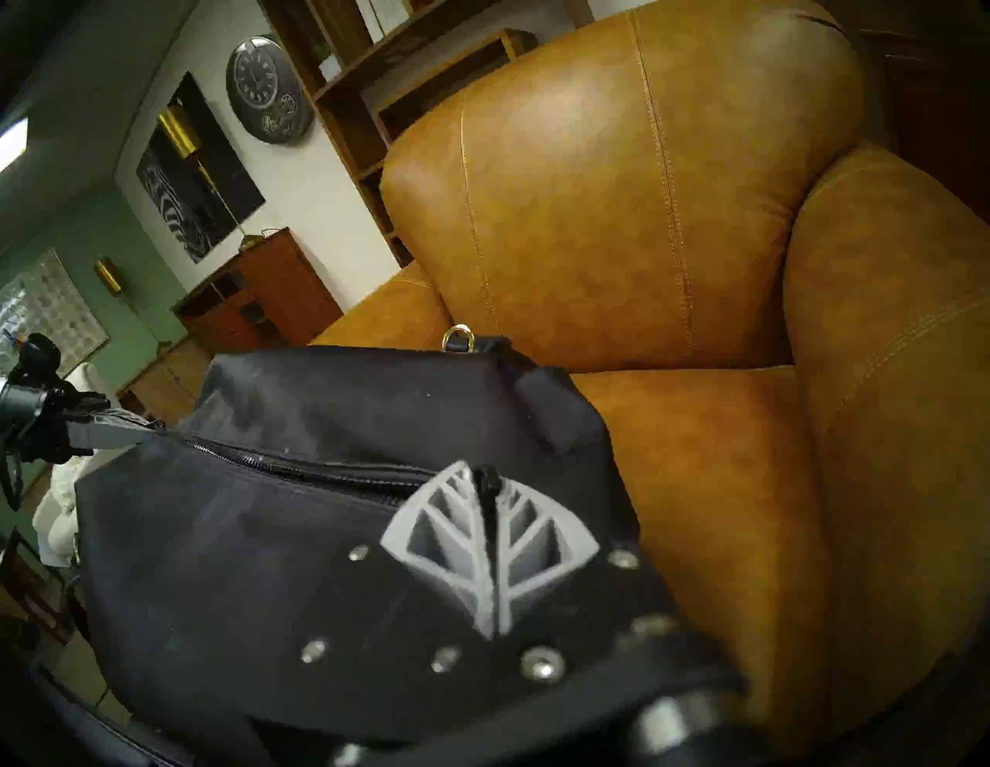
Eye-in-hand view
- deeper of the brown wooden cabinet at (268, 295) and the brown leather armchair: The brown wooden cabinet
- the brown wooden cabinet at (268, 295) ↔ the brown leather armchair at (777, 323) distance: 2570 mm
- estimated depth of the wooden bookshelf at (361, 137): 1598 mm
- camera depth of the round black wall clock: 1643 mm
